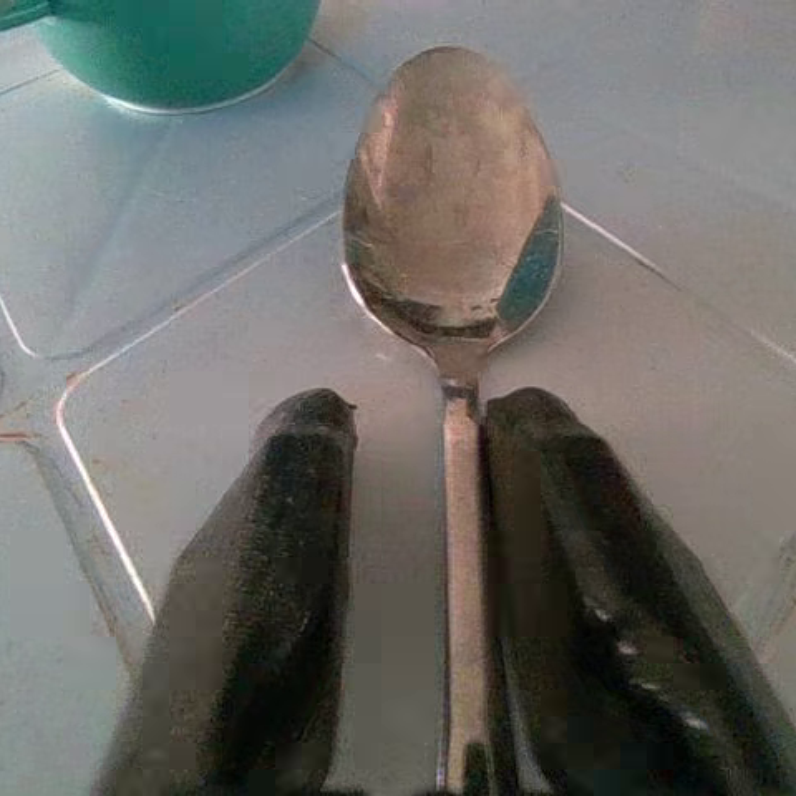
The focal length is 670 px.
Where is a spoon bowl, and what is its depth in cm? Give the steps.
Pixel: (450, 183)
Opposite edges: (346, 212), (557, 191)
Span in the image = √((557 − 346)² + (212 − 191)²) = 212 px
Actual span ≈ 4.1 cm
Depth = focal length × actual span / span in the image = 670 × 4.1 / 212 = 13.0 cm
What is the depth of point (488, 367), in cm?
11.3
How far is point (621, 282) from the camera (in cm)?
12.5
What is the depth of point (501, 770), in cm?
7.8
